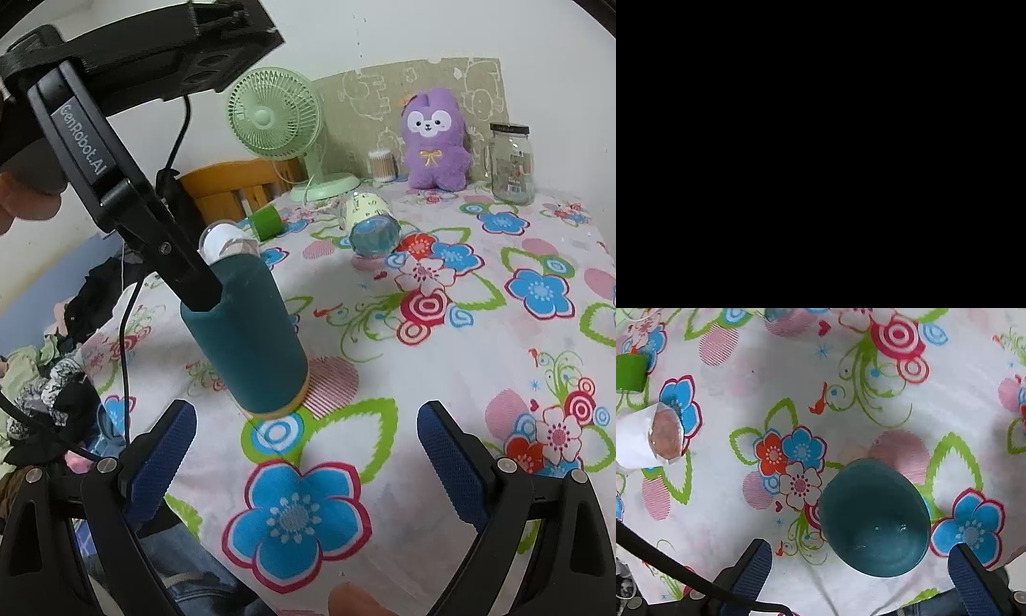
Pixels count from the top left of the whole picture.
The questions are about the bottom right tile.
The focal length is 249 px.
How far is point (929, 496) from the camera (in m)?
0.224
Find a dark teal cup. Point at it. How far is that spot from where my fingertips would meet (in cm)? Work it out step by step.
Where the fingertips would meet: at (857, 539), depth ≈ 13.1 cm
Dark teal cup: at (875, 519), depth ≈ 11.8 cm
Forward = object depth − fingertip depth = 11.8 − 13.1 = -1.3 cm
Right of the fingertips ≈ 0.8 cm
Down from the fingertips ≈ -1.4 cm
Straight-line distance = √(forward² + right² + down²) = √((-1.3)² + 0.8² + (-1.4)²) = 2.1 cm
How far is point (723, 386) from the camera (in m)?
0.219
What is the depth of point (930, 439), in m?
0.219
